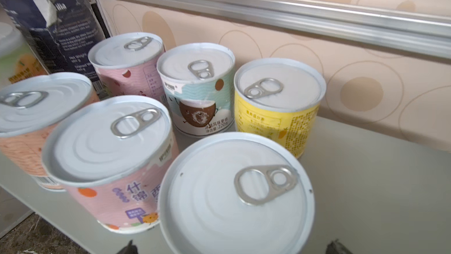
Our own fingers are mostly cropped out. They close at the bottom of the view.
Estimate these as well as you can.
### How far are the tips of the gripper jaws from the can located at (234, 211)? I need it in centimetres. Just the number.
2.1

